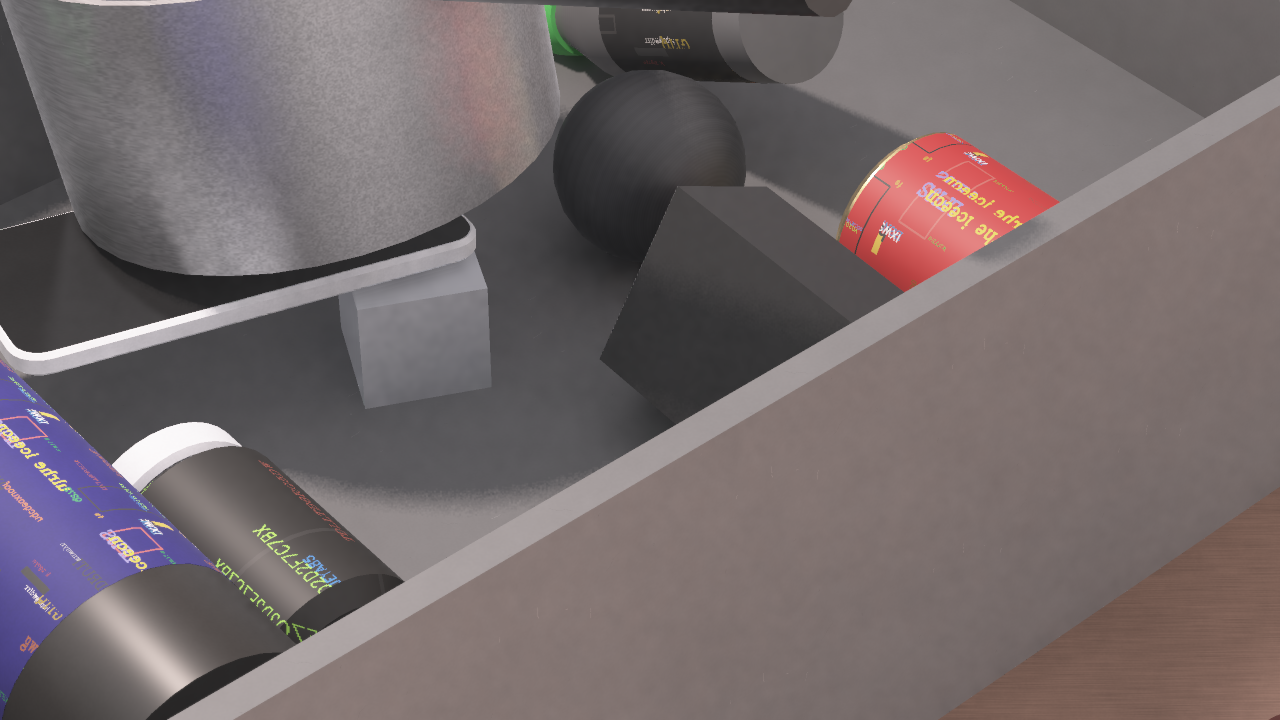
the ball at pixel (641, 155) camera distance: 100.2 centimetres.
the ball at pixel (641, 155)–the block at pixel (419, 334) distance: 9.8 centimetres.
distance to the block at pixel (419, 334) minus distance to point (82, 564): 21.9 centimetres.
